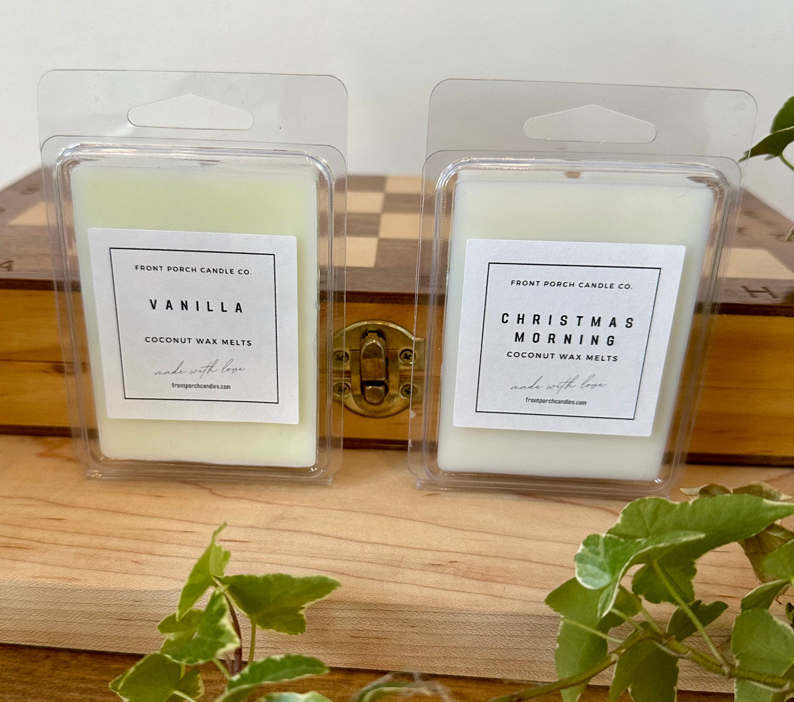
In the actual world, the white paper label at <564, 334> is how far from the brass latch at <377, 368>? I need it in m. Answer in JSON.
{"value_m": 0.055}
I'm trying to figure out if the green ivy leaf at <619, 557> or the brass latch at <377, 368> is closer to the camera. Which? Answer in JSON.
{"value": "green ivy leaf"}
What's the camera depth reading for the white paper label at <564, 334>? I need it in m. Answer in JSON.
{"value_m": 0.279}
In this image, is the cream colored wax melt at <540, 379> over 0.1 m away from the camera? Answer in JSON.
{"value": true}
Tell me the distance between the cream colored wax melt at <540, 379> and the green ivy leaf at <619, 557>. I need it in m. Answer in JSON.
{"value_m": 0.078}
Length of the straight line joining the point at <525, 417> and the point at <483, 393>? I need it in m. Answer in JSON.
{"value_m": 0.013}
